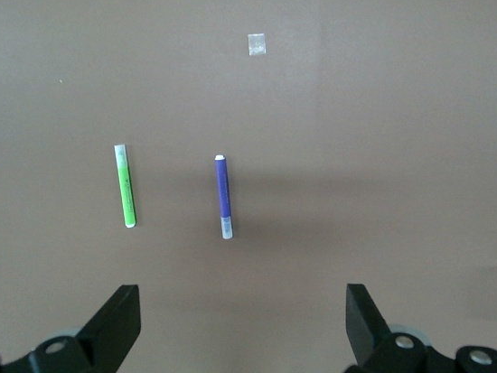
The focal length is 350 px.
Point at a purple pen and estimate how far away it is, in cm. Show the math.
Pixel: (220, 160)
Opposite edges: (219, 154), (228, 239)
Size in the image = sqrt((228 - 219)^2 + (239 - 154)^2) = 85 px
True size ≈ 13.5 cm
Distance = focal length * true size / size in the image = 350 * 13.5 / 85 = 55.6 cm
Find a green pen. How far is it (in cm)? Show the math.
Pixel: (119, 149)
Opposite edges: (119, 144), (131, 226)
Size in the image = sqrt((131 - 119)^2 + (226 - 144)^2) = 83 px
True size ≈ 13.1 cm
Distance = focal length * true size / size in the image = 350 * 13.1 / 83 = 55.2 cm
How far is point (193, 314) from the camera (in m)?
0.58
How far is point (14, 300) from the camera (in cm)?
59.1
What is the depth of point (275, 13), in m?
0.50
